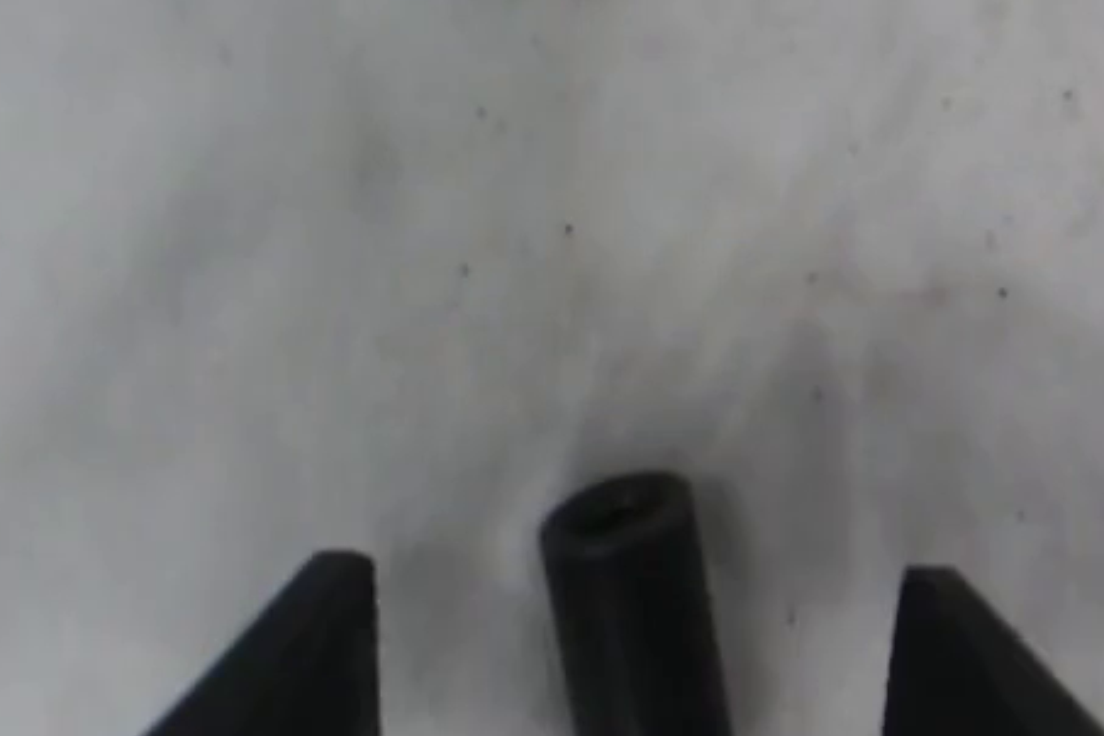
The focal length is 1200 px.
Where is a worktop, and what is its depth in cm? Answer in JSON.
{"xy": [576, 54], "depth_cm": 15.6}
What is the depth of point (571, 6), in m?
0.155
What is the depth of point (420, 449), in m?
0.160
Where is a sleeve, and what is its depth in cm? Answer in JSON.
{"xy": [644, 700], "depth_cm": 14.6}
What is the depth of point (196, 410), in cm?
15.7
